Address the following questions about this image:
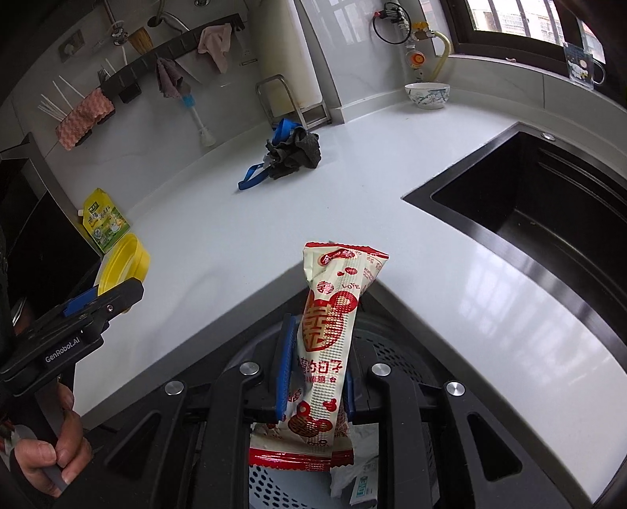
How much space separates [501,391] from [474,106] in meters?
0.658

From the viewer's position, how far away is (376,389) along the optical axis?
0.231 ft

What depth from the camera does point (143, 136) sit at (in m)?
0.509

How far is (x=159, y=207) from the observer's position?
1.904 feet

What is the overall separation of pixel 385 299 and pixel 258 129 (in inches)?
26.77

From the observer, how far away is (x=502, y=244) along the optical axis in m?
0.169

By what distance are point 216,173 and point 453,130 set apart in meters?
0.550

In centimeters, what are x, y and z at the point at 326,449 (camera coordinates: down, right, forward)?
(7.7, 0.5, 7.4)

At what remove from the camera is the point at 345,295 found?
10.0 cm

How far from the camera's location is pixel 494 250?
17.0 cm

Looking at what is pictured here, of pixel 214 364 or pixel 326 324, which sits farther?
pixel 214 364

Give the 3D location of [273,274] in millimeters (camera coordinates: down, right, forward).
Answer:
(19, -40, 237)

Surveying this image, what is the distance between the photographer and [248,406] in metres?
0.062

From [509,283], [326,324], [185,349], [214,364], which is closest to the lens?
[326,324]

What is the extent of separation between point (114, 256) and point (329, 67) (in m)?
0.553

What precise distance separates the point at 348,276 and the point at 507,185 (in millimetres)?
460

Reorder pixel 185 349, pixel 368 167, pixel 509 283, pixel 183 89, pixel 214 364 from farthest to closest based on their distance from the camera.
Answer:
pixel 183 89
pixel 368 167
pixel 214 364
pixel 185 349
pixel 509 283

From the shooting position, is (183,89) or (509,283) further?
(183,89)

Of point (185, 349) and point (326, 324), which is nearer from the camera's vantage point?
point (326, 324)

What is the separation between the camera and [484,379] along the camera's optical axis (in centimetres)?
11.0

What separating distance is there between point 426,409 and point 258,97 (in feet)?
2.596

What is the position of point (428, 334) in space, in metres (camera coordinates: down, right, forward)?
(0.057, 0.084, 0.156)

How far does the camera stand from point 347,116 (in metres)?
0.514
